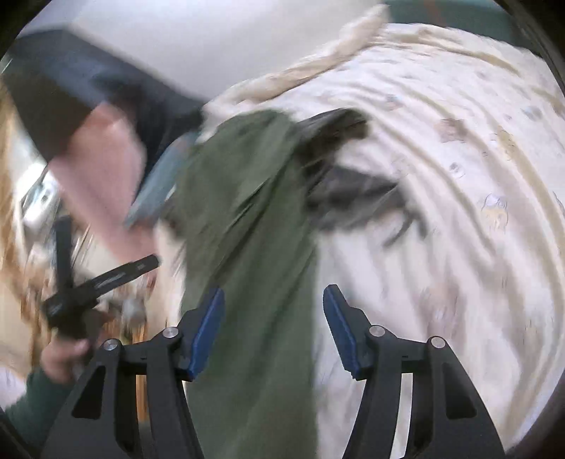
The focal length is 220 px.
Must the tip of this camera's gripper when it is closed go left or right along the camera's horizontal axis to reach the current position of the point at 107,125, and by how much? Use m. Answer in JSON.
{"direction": "left", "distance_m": 0.577}

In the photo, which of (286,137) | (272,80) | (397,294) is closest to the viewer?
(397,294)

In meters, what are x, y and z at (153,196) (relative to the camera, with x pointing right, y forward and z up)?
(-0.373, 0.593, 0.117)

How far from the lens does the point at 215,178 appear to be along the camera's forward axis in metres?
0.395

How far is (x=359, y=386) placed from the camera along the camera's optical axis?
0.183 meters

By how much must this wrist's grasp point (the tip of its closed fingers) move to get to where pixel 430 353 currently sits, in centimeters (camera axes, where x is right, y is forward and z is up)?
(5.7, -7.3, -0.8)

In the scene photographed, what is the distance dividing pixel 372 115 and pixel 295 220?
0.300 m

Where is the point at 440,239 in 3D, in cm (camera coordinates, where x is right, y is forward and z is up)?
(20.1, 20.7, -0.6)

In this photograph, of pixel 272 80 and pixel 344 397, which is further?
pixel 272 80

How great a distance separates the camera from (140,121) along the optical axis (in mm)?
740

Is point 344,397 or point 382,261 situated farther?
point 382,261

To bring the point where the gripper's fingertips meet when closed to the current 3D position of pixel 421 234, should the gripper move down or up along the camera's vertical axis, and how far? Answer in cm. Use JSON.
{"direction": "up", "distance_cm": 3.7}

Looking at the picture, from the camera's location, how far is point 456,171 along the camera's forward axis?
8.53 inches

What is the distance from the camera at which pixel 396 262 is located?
23.7 centimetres

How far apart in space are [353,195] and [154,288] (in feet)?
6.357

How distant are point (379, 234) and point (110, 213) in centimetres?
94.1

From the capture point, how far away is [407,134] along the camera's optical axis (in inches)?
11.90

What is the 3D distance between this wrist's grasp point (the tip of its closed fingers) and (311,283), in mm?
171

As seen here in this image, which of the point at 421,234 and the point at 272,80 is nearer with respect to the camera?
the point at 421,234

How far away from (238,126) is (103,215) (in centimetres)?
68.9

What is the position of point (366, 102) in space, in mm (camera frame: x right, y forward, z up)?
(219, 417, 315)

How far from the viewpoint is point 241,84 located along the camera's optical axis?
36.59 inches

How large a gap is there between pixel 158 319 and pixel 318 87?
181.1 cm

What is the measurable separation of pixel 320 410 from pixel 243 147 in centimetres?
44.0

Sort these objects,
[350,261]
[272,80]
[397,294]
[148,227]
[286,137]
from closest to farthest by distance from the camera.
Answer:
[397,294] → [350,261] → [286,137] → [148,227] → [272,80]

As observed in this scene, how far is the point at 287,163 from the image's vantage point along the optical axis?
1.148 feet

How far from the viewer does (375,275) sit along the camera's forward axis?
0.247 m
